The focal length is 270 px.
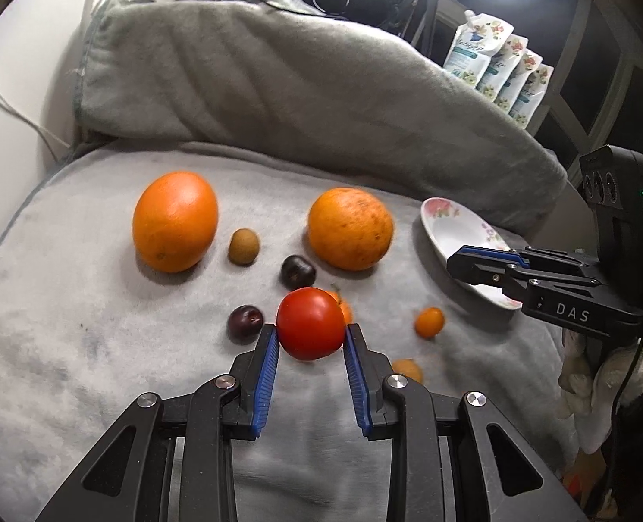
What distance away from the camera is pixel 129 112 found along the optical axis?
0.676 feet

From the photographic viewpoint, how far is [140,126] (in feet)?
0.74

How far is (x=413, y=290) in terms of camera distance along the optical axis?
9.32 inches

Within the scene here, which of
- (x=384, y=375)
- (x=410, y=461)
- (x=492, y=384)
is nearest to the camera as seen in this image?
(x=410, y=461)

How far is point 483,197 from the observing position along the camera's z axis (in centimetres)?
38.4

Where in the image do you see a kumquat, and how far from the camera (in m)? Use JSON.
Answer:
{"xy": [430, 321], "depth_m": 0.192}

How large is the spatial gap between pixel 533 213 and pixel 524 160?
14.7cm

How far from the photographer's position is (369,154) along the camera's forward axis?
1.001 ft

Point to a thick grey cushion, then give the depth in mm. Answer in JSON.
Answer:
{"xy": [295, 88], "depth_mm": 237}

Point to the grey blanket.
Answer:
(57, 321)

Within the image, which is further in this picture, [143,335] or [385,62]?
[385,62]

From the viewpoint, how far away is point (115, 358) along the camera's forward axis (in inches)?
4.46

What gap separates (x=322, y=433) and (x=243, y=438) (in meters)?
0.09

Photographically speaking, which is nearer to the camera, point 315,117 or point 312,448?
point 312,448

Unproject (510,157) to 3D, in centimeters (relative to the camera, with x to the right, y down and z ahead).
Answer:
(30.8, -16.8, 32.5)

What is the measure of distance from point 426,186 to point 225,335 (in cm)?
33.2

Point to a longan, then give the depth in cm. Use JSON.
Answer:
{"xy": [243, 245], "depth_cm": 18.6}

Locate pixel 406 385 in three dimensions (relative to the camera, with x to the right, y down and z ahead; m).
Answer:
(0.026, 0.038, 0.073)

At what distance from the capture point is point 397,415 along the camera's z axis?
65 mm

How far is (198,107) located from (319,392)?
304 mm

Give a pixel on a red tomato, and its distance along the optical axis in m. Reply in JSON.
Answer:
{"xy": [311, 323], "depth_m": 0.103}

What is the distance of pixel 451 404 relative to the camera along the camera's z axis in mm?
68
